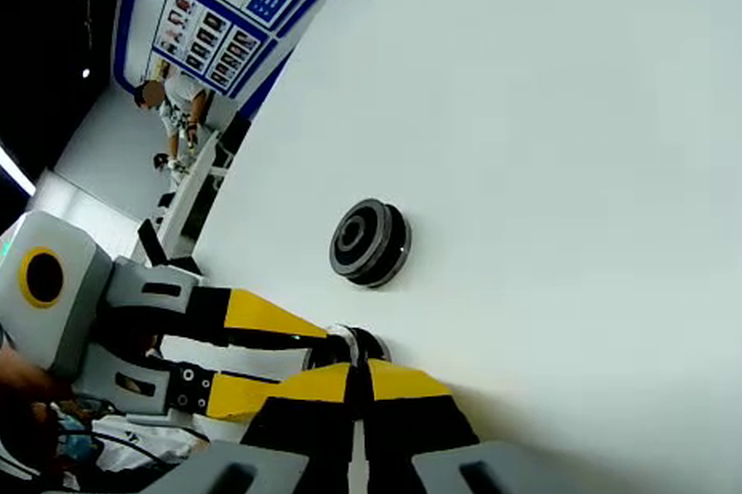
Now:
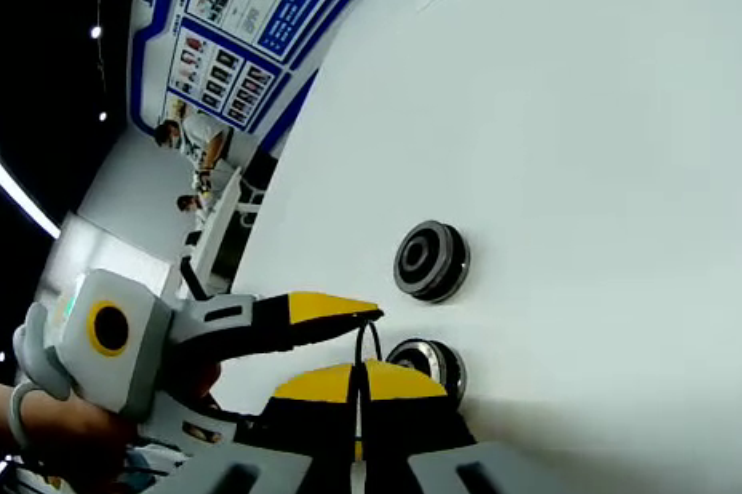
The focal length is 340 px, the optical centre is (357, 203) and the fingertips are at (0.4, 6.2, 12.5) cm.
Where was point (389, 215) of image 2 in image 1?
[335, 190]
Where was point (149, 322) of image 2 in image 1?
[87, 274]
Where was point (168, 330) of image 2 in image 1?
[107, 285]
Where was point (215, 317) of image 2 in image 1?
[152, 290]
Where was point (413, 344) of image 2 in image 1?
[336, 330]
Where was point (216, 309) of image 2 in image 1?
[156, 281]
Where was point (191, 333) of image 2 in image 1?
[127, 300]
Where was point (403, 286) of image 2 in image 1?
[337, 268]
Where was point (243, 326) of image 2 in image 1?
[178, 311]
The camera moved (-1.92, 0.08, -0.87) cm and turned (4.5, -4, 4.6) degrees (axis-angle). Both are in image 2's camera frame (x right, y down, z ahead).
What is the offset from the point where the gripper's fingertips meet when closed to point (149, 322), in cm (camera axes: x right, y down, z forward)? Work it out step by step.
Same point in image 1: (87, 274)
Lens distortion: too large to triangulate
Depth ~ 13.3 cm
Right of the camera ~ -10.0 cm
Down from the camera ~ 5.7 cm
Offset = (right, down, depth) - fingertips = (-10.0, 5.7, 13.3) - (0.4, 6.2, 12.5) = (-10.4, -0.5, 0.8) cm
Between the fingers? no
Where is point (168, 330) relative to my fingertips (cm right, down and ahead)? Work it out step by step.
Same point in image 1: (107, 285)
Lens distortion: too large to triangulate
Depth ~ 15.2 cm
Right of the camera ~ -10.1 cm
Down from the camera ~ 6.8 cm
Offset = (right, down, depth) - fingertips = (-10.1, 6.8, 15.2) - (0.4, 6.2, 12.5) = (-10.5, 0.6, 2.7) cm
Between the fingers? no
